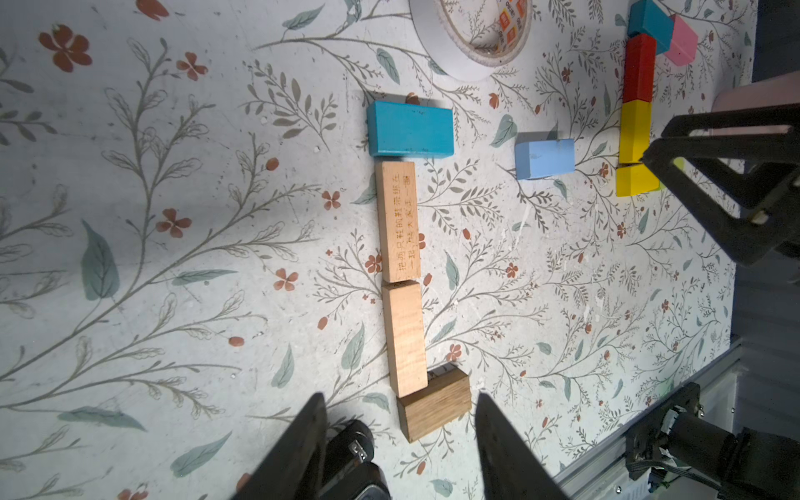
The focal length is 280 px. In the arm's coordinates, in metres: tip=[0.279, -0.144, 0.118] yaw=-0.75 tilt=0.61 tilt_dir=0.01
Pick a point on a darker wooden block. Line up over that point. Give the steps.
Darker wooden block: at (433, 404)
Going straight down, the gripper lands at: (330, 322)
Offset right in the image ≈ 0.073 m
Offset up in the image ≈ -0.065 m
Image right, in the arm's axes = (cos(yaw), sin(yaw)) = (cos(-0.75), sin(-0.75)) = (0.732, -0.682)
Image up, in the arm's axes = (-sin(yaw), cos(yaw)) = (0.682, 0.732)
Move = offset right × image right + offset up × image up = 0.073 × (0.732, -0.682) + (-0.065) × (0.682, 0.732) = (0.009, -0.097) m
Goal = tip + move = (0.279, -0.144) + (0.009, -0.097) = (0.288, -0.241) m
Distance to move = √(0.009² + (-0.097)²) = 0.097 m
Lined up to begin with (within 0.02 m)? 0.097 ≥ 0.02, so no
